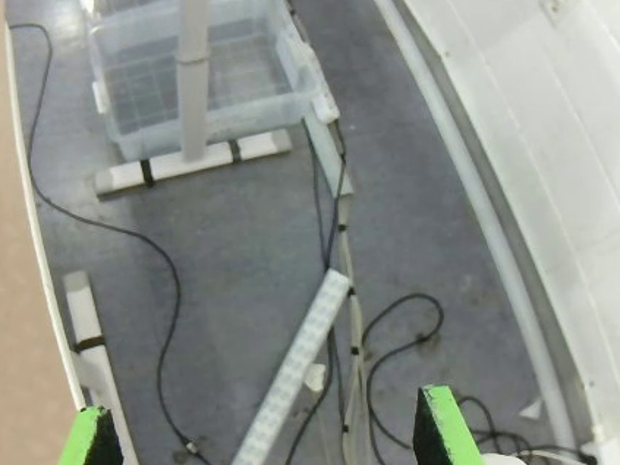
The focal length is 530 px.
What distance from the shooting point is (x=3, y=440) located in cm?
27.8

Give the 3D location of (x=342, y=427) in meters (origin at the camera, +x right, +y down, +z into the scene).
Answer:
(0.078, 0.454, 1.188)

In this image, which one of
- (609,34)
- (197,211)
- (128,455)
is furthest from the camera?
(197,211)

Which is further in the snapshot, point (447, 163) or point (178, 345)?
point (447, 163)

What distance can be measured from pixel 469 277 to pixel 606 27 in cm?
73.3

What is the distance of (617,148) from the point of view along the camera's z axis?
38.99 inches

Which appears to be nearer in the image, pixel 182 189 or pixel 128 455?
pixel 128 455

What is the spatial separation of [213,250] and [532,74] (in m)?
0.889

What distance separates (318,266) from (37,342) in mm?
1026

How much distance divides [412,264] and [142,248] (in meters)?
0.680

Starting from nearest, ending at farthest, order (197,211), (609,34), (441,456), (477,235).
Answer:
(441,456), (609,34), (197,211), (477,235)

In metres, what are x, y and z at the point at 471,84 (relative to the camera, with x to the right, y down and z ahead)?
(0.455, -0.422, 1.427)

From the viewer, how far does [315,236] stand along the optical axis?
1335mm

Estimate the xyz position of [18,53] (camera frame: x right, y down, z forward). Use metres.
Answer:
(-0.860, -0.551, 1.368)

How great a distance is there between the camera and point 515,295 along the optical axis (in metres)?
1.369

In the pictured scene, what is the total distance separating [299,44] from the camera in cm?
136.9

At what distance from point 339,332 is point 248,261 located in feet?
0.910

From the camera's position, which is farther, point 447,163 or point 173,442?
point 447,163

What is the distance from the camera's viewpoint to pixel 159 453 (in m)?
1.096

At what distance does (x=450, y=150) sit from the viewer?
1.500 metres

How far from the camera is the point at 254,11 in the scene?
1.421m

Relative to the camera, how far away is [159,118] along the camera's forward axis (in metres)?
1.338

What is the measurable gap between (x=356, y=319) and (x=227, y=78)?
748mm
